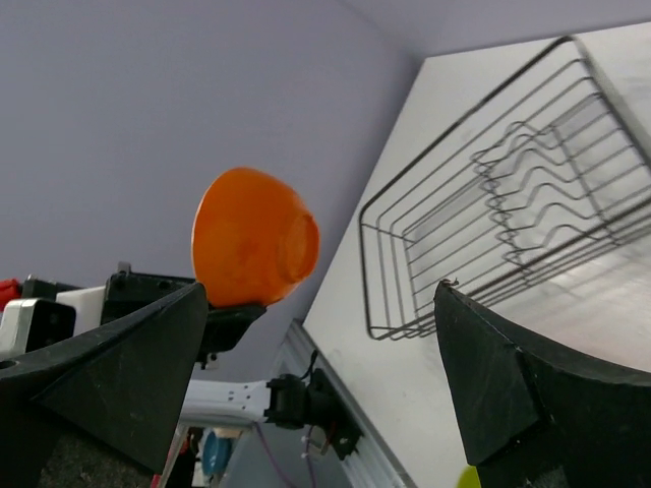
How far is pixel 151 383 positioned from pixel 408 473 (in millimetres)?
599

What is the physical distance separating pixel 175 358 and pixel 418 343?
585mm

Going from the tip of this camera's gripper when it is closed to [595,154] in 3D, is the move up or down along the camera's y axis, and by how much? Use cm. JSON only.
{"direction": "up", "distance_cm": 13.0}

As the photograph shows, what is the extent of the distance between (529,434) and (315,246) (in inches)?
9.74

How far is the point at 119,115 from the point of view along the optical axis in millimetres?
750

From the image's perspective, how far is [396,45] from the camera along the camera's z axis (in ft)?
3.001

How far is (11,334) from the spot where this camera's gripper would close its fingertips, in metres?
0.244

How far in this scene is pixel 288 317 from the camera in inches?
40.55

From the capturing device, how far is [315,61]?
0.863 m

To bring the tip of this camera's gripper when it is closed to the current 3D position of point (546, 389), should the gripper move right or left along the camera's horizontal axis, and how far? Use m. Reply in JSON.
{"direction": "right", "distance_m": 0.043}

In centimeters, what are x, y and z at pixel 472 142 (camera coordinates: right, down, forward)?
(24.3, -17.5, 69.8)

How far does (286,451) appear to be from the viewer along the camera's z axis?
88.0 cm

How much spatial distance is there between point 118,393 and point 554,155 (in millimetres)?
601

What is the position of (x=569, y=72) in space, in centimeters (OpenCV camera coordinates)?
(34.2, -24.6, 57.4)

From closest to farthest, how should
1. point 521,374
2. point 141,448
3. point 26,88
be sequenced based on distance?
point 521,374 → point 141,448 → point 26,88

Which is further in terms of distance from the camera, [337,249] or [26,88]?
[337,249]

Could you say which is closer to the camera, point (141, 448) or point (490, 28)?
point (141, 448)

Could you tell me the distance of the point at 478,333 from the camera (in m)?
0.102

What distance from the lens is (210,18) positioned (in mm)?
761

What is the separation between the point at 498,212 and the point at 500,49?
12.81 inches

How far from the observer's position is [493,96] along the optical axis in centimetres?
67.7

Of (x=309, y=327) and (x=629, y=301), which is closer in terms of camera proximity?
(x=629, y=301)

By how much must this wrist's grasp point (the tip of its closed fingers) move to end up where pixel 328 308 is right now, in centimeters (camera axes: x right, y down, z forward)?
(-0.8, 13.5, 77.8)

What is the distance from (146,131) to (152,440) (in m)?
0.790

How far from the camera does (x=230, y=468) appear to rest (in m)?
1.086

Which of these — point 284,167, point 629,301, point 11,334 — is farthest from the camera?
point 284,167

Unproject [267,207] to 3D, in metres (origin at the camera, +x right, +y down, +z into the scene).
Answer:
(-0.047, -0.024, 0.283)
